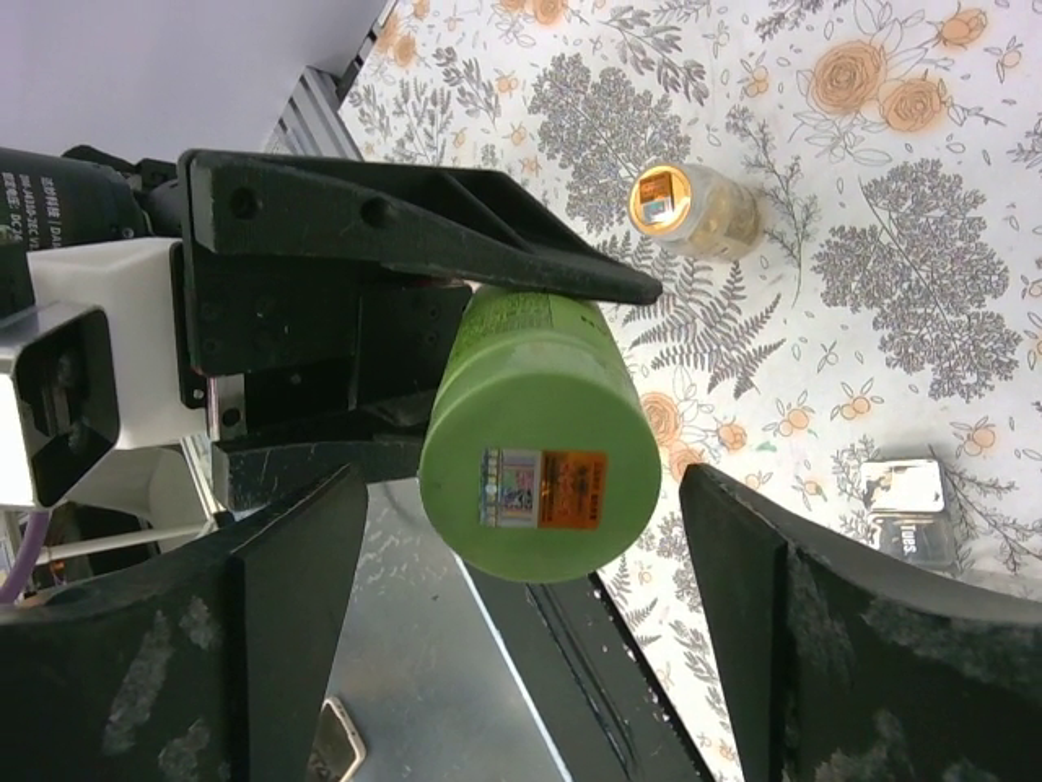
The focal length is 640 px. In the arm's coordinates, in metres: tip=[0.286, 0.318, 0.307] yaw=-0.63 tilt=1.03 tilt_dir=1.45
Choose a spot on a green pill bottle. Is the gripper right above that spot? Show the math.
Green pill bottle: pixel (541, 468)
Spot straight below the gripper: (519, 480)
Gap right in the image ≈ 0.018 m
Gap up in the image ≈ 0.006 m
Image right, in the arm's axes = (cos(yaw), sin(yaw)) = (cos(-0.63), sin(-0.63)) = (0.808, -0.589)
Image up, in the arm's axes = (-sin(yaw), cos(yaw)) = (0.589, 0.808)
Move = gap right · image right + gap up · image up = 0.018 · (0.808, -0.589) + 0.006 · (0.589, 0.808) = (0.018, -0.006) m
New position = tip + move = (0.286, 0.318) + (0.018, -0.006) = (0.304, 0.312) m
Length of the move = √(0.018² + (-0.006)²) = 0.019 m
Lined up (within 0.02 m)? 0.019 < 0.02, so yes
